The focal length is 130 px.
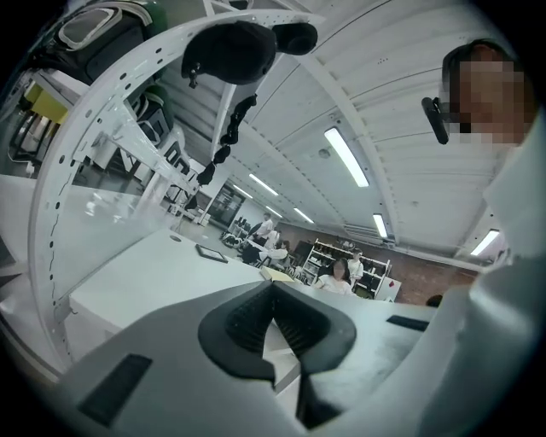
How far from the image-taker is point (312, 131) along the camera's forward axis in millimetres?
1900

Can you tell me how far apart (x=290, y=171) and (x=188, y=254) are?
3098mm

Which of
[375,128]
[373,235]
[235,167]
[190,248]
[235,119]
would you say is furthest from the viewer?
[235,167]

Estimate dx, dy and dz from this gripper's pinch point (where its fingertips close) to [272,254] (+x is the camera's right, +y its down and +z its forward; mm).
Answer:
(11, 727, 2545)

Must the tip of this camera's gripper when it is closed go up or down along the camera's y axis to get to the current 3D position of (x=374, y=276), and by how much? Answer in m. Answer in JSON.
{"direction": "down", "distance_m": 1.647}

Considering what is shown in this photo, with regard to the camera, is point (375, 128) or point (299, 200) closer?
point (375, 128)

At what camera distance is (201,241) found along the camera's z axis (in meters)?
3.091

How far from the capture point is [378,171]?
5.458 feet

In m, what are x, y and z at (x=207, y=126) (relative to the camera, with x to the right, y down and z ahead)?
(-0.434, -0.620, 0.717)

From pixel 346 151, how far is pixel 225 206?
165.67 inches

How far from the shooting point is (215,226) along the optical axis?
15.085 feet

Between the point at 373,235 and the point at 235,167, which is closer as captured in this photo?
the point at 373,235

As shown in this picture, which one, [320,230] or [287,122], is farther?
[320,230]

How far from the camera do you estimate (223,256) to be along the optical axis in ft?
2.150

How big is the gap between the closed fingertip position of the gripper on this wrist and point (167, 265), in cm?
37.7

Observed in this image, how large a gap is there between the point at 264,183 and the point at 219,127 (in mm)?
3488

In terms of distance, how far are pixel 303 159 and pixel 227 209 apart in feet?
10.632

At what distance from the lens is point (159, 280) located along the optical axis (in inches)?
8.97

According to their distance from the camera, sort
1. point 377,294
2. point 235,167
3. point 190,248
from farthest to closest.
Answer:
point 235,167, point 377,294, point 190,248

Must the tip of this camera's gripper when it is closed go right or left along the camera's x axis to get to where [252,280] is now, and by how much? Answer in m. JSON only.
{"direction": "left", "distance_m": 0.096}

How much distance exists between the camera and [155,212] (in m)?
1.065

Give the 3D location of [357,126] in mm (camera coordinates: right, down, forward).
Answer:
(1105, -1170, 1268)

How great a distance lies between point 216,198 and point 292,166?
303.7 centimetres

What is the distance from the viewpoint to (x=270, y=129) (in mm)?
2315

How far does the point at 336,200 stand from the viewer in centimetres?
354.9

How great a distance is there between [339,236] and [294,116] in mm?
4132

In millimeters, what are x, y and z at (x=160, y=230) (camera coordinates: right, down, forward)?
(-500, 59, 477)
